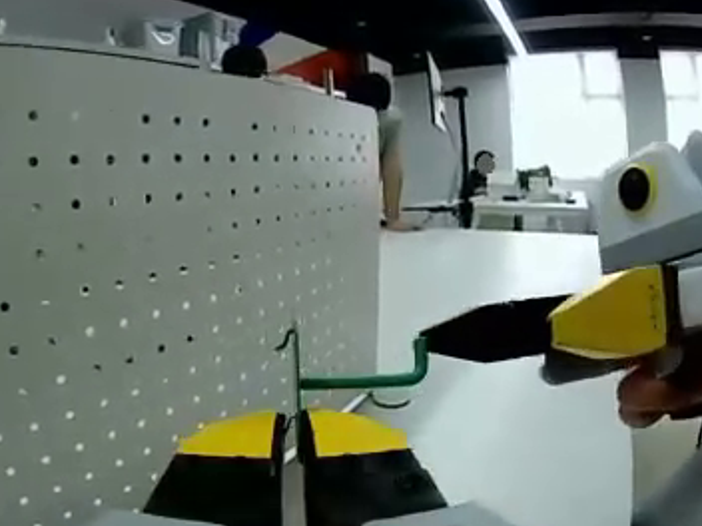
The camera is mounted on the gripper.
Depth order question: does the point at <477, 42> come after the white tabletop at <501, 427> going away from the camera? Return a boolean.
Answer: True
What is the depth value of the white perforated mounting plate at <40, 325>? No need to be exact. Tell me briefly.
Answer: Looks like 19 cm.
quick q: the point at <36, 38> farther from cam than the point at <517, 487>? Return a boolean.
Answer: True
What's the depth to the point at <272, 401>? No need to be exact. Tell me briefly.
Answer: Close to 38 cm.
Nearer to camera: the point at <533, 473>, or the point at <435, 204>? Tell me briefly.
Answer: The point at <533, 473> sits closer.
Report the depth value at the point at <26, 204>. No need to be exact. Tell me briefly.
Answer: It's roughly 17 cm from the lens.
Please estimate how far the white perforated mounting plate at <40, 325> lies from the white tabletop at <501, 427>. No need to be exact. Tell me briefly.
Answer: Best guess: 48 cm.
